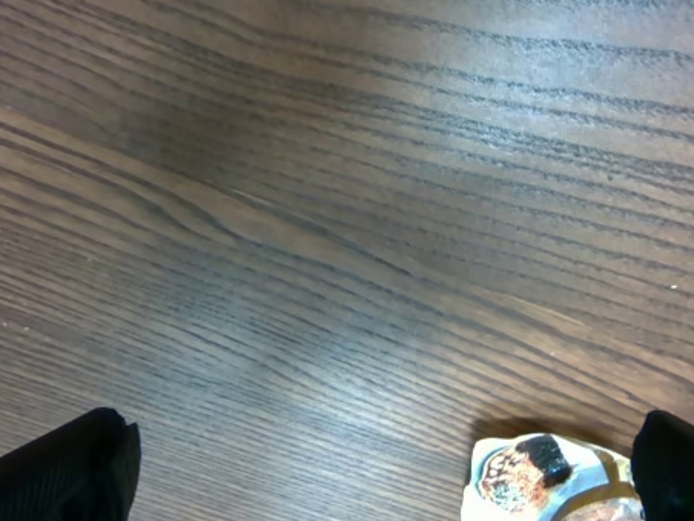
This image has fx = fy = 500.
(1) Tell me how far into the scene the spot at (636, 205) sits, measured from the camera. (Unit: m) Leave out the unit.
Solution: 0.159
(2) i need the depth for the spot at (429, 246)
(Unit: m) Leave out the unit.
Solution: 0.169
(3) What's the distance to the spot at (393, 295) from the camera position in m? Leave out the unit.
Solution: 0.176
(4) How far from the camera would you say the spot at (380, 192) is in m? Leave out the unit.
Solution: 0.163
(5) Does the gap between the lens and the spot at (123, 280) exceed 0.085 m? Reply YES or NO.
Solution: YES
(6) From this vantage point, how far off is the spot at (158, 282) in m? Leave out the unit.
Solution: 0.179
